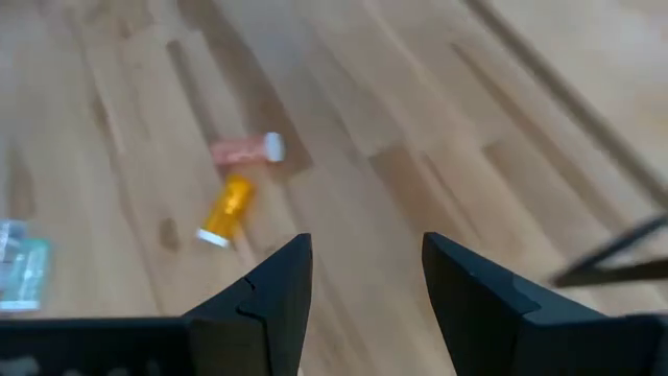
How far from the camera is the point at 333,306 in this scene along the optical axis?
0.896 ft

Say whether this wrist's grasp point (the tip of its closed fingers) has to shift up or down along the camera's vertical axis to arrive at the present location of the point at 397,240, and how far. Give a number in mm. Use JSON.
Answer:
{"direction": "down", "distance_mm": 25}

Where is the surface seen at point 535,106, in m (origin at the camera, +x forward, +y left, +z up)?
(0.309, -0.179, 0.076)

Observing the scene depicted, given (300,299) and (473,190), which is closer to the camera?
(300,299)

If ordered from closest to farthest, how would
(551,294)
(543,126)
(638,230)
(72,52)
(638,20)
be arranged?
(551,294) → (638,230) → (543,126) → (638,20) → (72,52)

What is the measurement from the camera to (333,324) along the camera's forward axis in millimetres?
269

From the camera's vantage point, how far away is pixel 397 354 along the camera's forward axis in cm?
25.6

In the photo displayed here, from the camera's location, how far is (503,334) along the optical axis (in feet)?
0.208

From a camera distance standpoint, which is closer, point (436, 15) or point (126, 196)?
point (126, 196)

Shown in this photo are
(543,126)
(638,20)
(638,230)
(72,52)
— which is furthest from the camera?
(72,52)

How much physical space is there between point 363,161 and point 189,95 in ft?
0.674

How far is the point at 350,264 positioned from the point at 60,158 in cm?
33.0

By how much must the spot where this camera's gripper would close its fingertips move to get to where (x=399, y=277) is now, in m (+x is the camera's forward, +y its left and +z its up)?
(0.166, -0.037, -0.054)

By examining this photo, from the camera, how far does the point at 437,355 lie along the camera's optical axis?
0.830 ft

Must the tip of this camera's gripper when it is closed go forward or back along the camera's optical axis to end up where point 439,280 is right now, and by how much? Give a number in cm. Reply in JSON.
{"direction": "back", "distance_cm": 1.8}

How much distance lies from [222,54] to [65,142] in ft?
0.638

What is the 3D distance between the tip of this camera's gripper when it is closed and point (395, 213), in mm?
187

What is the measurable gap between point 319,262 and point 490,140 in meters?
0.186

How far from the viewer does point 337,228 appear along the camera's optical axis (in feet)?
0.965

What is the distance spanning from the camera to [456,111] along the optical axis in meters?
0.317

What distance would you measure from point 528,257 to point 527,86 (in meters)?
0.161

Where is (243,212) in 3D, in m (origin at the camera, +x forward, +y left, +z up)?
(0.310, 0.089, -0.022)

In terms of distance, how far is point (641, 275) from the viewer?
0.254 meters

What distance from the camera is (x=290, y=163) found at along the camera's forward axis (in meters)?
0.320

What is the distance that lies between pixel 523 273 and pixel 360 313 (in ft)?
0.433

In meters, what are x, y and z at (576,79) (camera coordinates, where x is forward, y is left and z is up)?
(0.313, -0.220, 0.101)

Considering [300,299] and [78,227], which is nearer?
[300,299]
